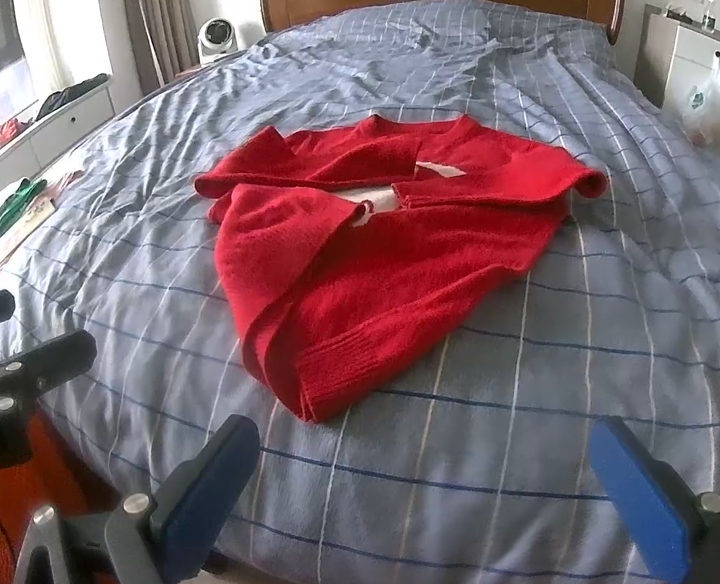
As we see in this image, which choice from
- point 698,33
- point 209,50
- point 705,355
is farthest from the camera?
point 209,50

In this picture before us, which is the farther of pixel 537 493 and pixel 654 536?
pixel 537 493

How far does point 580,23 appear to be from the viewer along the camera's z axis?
3.494 feet

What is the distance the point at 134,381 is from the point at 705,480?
1.282 ft

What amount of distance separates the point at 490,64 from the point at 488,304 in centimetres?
79.3

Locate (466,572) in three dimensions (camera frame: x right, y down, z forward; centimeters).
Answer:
(4.6, 13.6, 14.9)

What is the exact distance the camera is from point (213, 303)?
0.297 m

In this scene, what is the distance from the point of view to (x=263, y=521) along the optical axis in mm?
188

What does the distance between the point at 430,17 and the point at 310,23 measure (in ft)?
1.796

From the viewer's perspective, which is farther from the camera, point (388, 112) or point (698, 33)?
point (698, 33)

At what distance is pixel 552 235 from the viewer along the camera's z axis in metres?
0.296

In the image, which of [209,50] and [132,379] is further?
[209,50]

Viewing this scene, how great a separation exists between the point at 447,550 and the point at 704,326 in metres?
0.241

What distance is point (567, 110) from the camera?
1.692 feet

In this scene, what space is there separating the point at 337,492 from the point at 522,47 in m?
1.284

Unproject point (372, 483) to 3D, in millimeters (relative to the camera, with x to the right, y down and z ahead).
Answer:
(4, 99, 186)

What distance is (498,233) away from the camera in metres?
0.306

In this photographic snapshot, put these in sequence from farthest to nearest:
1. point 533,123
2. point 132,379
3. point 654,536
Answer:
point 533,123 → point 132,379 → point 654,536

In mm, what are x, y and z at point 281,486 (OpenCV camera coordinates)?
(-47, 106, 196)

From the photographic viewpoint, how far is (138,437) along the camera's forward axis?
0.247 m

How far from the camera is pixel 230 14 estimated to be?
1.539 m

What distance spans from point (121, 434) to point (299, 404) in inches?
6.44

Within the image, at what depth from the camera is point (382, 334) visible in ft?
0.797
